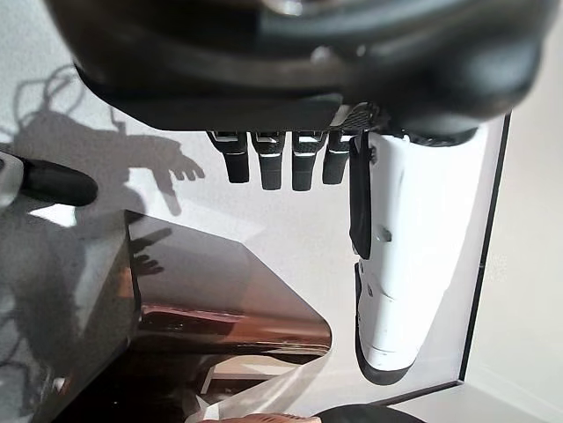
Point x=291, y=403: how much farther than point x=74, y=326? Use a full sentence.
The offset in depth of point x=291, y=403 relative to point x=74, y=326 is 362 mm.

Along the viewing direction, how far away is point x=174, y=211? Tell me briefly.
In camera coordinates, point x=174, y=211 has a depth of 659 mm.

Point x=28, y=249 — depth? Use a full sentence.
In this image, the depth of point x=28, y=249 is roughly 510 mm.

Using depth, how far is point x=116, y=159 from point x=74, y=326? Use a full sentence.
Point x=74, y=326 lies at a distance from point x=116, y=159 of about 332 mm.

